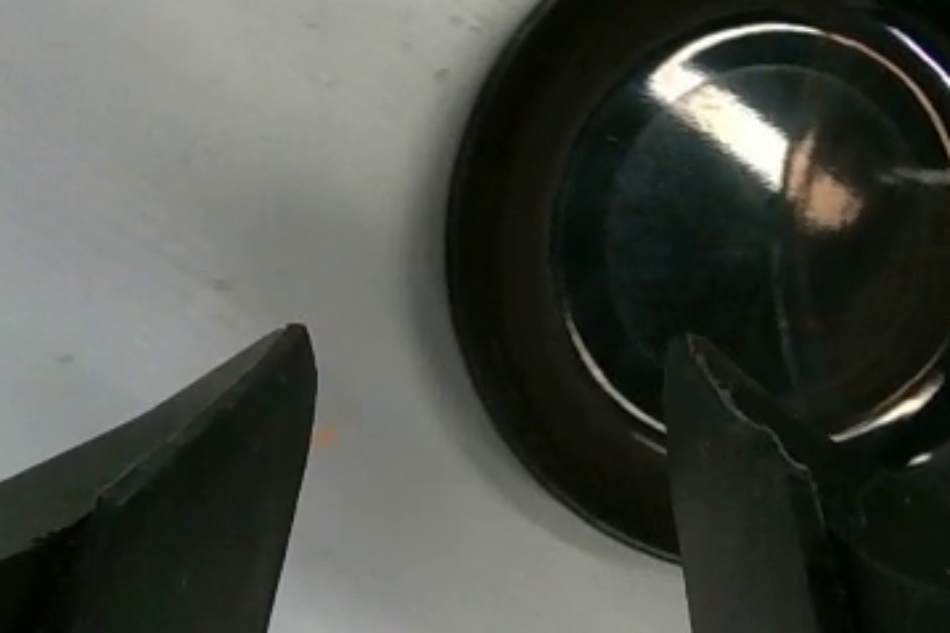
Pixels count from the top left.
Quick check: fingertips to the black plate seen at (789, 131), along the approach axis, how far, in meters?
about 0.087 m

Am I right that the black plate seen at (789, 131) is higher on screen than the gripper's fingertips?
yes

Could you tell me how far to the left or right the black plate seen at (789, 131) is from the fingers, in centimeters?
right 6.4 cm

